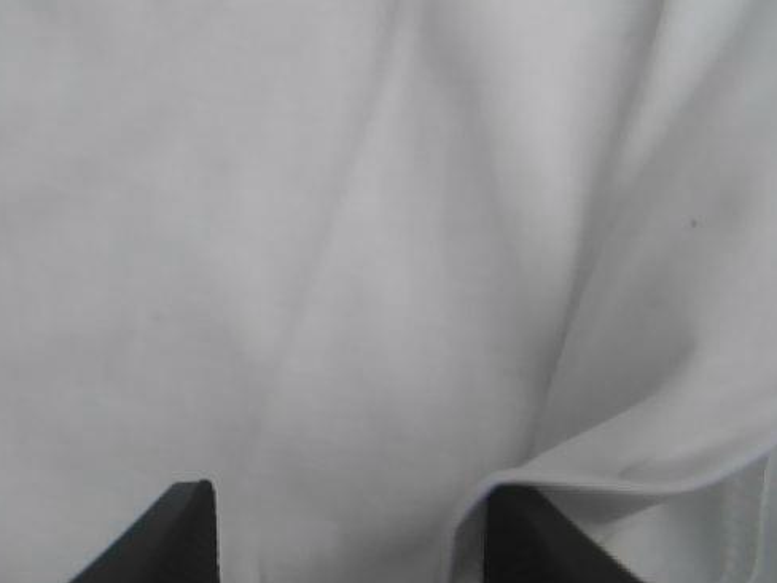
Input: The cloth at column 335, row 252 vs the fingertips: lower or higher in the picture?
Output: Higher.
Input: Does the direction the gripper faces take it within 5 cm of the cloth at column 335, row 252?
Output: Yep.
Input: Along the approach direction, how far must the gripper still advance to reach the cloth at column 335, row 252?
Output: ~0.079 m.
